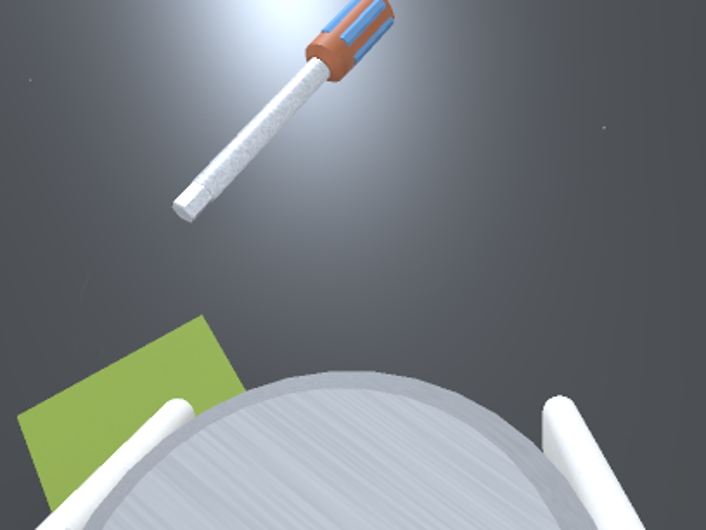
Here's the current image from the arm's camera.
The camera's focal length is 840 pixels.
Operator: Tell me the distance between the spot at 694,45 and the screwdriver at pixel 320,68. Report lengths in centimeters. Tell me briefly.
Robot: They're about 13.7 centimeters apart.
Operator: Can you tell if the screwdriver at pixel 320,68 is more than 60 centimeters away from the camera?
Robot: no
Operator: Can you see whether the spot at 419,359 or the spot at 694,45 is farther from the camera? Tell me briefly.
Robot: My answer is the spot at 694,45.
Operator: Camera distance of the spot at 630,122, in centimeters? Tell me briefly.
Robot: It's 27.8 centimeters away.
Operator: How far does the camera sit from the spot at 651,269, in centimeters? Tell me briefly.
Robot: About 24.4 centimeters.
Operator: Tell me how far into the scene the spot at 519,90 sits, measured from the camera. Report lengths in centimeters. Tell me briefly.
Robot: 29.4 centimeters or so.
